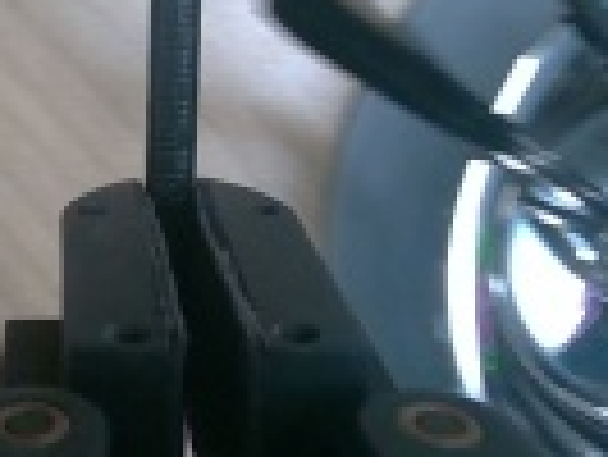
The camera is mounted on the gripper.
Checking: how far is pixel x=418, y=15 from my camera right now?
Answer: 230 millimeters
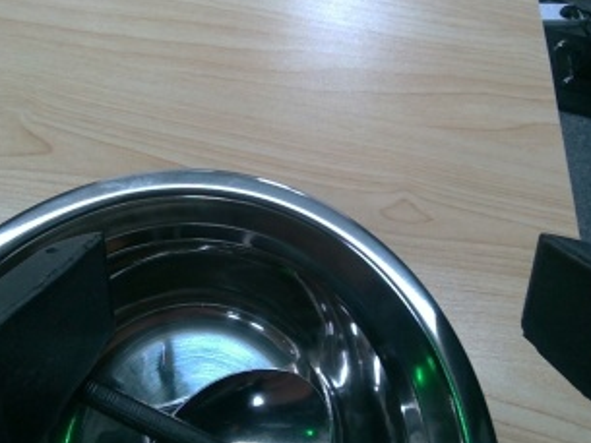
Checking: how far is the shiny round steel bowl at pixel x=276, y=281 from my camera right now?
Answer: 127 millimeters
